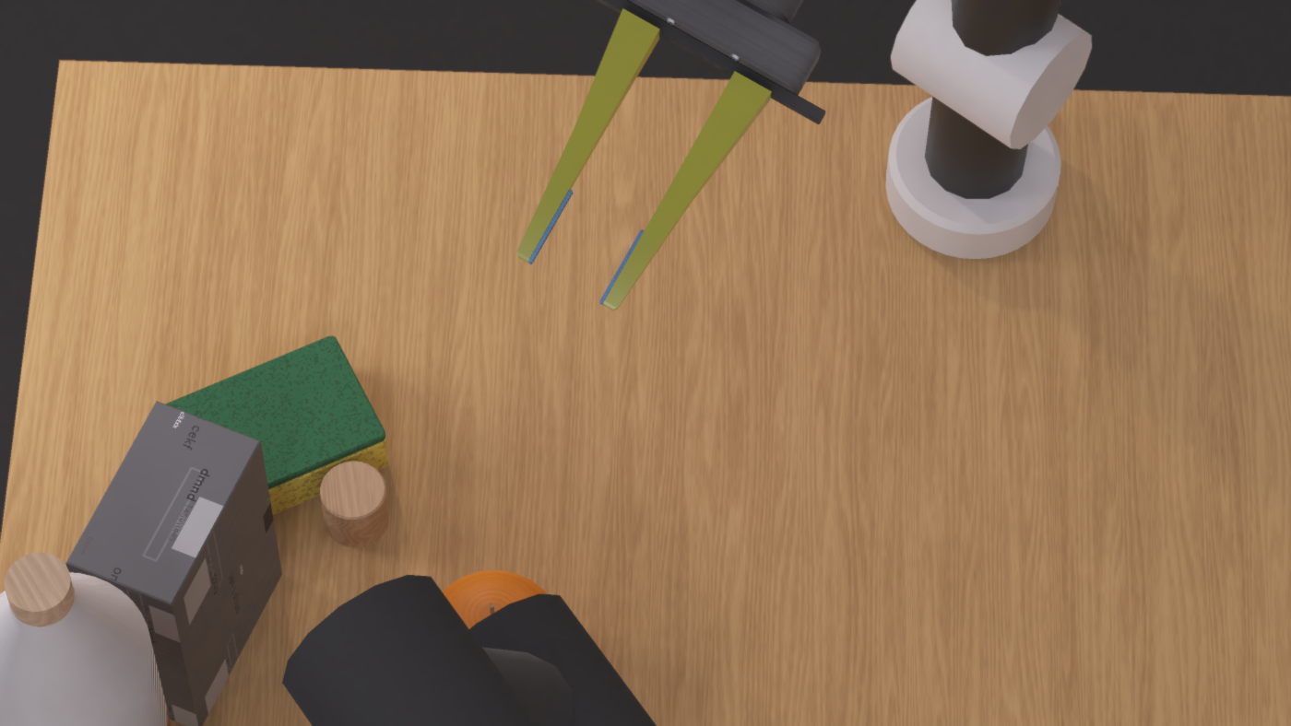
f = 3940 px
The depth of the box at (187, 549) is 2.0 metres.
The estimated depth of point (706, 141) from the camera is 1.8 metres.
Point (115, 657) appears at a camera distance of 1.8 metres.
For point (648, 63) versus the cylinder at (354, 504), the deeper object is point (648, 63).
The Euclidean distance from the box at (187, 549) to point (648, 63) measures 1.2 metres.
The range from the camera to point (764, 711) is 2.1 metres.
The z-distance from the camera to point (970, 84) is 2.1 metres.
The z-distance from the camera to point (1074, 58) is 2.1 metres.
